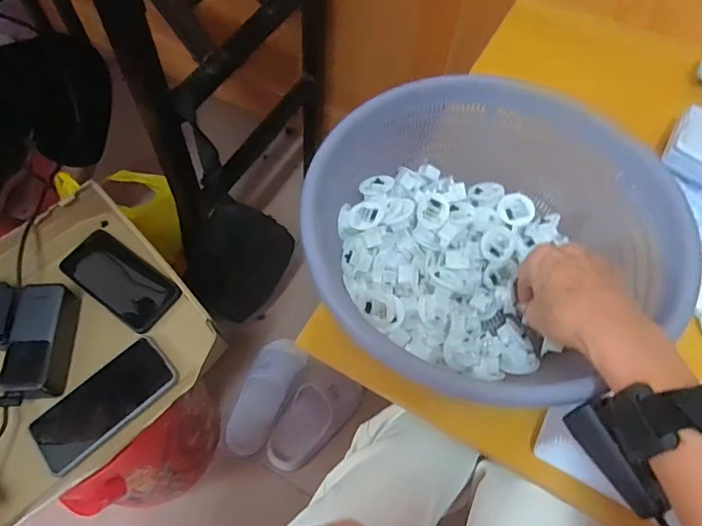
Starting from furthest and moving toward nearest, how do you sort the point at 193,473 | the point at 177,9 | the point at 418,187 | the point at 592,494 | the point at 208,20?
the point at 208,20 → the point at 193,473 → the point at 177,9 → the point at 418,187 → the point at 592,494

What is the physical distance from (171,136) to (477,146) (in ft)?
1.22

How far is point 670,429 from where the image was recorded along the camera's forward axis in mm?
265

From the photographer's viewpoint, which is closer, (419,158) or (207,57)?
(419,158)

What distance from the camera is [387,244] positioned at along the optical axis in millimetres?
444

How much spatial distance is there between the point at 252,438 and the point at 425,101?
66.6cm

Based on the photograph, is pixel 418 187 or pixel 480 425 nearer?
pixel 480 425

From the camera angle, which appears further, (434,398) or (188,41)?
(188,41)

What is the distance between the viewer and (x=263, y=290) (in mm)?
919

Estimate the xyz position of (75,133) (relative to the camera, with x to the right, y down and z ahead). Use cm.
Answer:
(-41.3, -19.4, 71.2)

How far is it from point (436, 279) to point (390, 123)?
0.15 m

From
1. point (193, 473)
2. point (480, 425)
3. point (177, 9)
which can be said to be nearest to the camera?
point (480, 425)

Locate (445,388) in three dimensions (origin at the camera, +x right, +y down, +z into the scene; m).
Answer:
(0.067, 0.090, 0.357)

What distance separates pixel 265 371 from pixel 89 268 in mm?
363

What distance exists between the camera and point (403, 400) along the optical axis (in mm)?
462

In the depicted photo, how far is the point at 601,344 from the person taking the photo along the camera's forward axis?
0.31 m

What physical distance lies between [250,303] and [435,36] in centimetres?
56.4

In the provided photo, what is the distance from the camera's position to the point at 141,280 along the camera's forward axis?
88.0cm

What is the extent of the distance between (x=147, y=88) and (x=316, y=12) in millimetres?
365

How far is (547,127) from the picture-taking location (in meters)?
0.48

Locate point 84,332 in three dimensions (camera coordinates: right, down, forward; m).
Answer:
(-0.337, 0.089, 0.600)

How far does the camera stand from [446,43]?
32.44 inches

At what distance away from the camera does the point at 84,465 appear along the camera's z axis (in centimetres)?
51.6
